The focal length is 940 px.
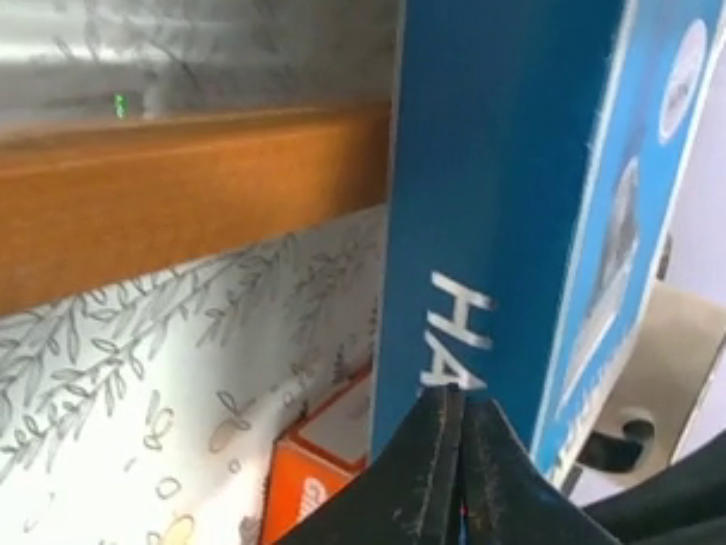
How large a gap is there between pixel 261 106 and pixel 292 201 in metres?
0.03

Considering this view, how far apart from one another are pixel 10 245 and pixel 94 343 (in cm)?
6.0

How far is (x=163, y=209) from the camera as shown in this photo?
0.12 meters

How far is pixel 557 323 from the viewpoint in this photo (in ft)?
0.50

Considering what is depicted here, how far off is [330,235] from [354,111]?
64 mm

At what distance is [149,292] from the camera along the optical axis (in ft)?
0.55

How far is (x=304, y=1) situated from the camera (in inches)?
6.73

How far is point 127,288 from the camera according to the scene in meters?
0.16

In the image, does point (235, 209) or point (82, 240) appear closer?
point (82, 240)

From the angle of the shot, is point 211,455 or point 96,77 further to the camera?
point 211,455

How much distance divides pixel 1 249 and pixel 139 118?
5.0cm

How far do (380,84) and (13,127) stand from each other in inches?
3.95

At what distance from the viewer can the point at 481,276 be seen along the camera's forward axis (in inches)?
6.16

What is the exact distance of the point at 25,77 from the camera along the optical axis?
0.12 meters

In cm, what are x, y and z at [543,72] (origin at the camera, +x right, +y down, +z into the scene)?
(2.6, -2.8, 13.2)

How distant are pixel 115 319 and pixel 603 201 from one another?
0.08 meters

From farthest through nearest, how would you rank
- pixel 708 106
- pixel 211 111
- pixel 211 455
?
pixel 708 106
pixel 211 455
pixel 211 111

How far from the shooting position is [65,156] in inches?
4.11

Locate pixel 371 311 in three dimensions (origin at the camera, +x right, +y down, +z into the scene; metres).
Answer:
(0.003, 0.011, 0.260)

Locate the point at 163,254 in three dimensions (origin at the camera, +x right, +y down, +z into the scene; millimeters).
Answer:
(-25, -2, 125)

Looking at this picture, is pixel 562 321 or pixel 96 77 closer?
pixel 96 77

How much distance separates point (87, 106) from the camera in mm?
136

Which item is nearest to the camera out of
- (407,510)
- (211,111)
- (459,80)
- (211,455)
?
(407,510)
